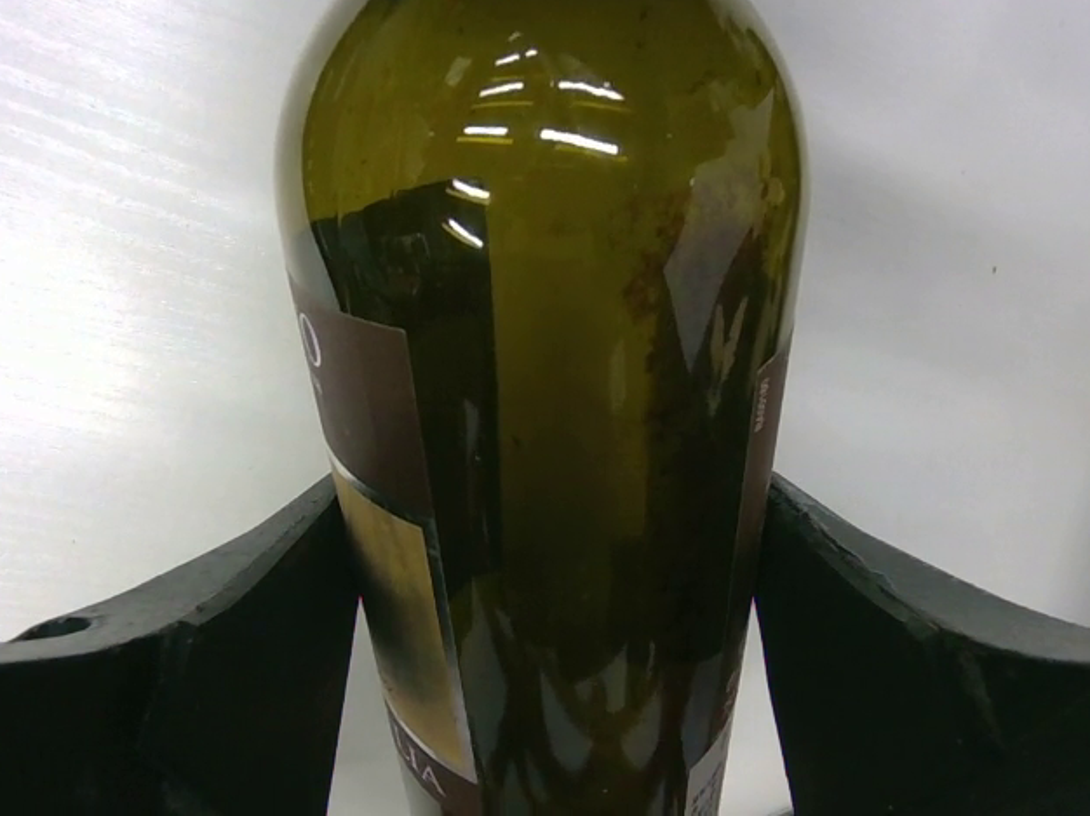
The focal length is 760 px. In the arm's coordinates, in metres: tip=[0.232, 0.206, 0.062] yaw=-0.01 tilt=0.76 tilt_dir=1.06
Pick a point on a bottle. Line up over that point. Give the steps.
Bottle: pixel (538, 171)
Spot straight below the gripper: (561, 485)
Error right in the image ≈ -0.029 m
Error up in the image ≈ 0.056 m
Image right, in the arm's axes = (cos(yaw), sin(yaw)) = (cos(-0.01), sin(-0.01)) = (1.000, -0.010)
Image up, in the arm's axes = (-sin(yaw), cos(yaw)) = (0.010, 1.000)
Move = error right × image right + error up × image up = -0.029 × (1.000, -0.010) + 0.056 × (0.010, 1.000) = (-0.028, 0.056) m
Target = tip + move = (0.232, 0.206) + (-0.028, 0.056) = (0.204, 0.262) m
Length of the move = √((-0.028)² + 0.056²) = 0.063 m
Lined up before the move (within 0.02 m)? 0.063 ≥ 0.02, so no
